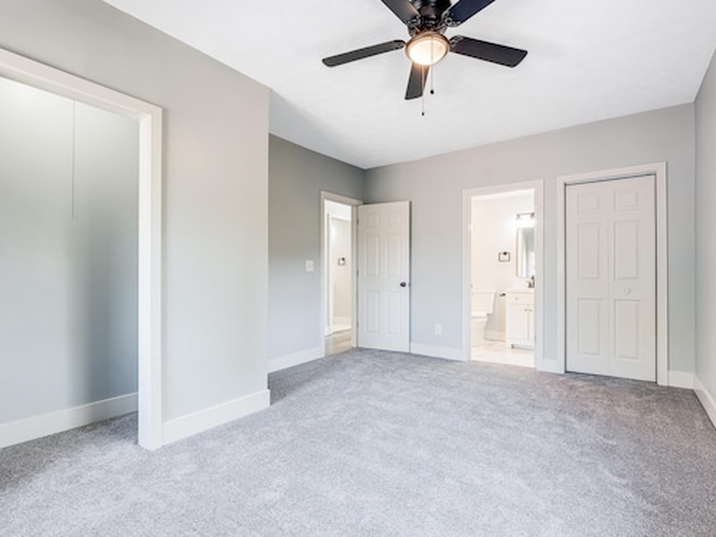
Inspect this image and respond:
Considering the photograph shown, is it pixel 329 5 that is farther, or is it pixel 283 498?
pixel 329 5

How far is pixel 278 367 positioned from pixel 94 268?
6.91 ft

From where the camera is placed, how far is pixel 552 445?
2334 millimetres

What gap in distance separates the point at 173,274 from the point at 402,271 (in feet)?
10.6

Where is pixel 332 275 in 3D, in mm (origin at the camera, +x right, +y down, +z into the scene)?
(-526, 154, 7697)

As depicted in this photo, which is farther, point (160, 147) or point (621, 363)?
point (621, 363)

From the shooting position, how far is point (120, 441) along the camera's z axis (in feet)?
7.87

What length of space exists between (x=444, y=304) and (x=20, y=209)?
4.13 metres

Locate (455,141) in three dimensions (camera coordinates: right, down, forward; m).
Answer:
(1.14, -1.46, 4.43)

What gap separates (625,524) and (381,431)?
1.38 metres

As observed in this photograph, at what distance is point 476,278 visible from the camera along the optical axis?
21.5 ft

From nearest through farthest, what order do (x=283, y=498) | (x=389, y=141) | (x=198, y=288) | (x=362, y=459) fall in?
(x=283, y=498), (x=362, y=459), (x=198, y=288), (x=389, y=141)

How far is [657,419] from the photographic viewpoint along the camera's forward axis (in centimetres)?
273

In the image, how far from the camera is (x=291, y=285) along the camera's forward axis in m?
4.52

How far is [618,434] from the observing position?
97.8 inches

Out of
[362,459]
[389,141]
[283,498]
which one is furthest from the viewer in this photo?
[389,141]

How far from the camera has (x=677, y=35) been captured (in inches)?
96.5

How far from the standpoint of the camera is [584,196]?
157 inches

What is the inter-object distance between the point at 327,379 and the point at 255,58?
2873mm

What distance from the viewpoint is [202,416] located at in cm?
258

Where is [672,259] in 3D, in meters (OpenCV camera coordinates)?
(2.93, -0.08, 3.55)

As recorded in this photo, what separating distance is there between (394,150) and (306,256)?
5.63ft

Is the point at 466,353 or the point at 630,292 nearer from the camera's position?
the point at 630,292
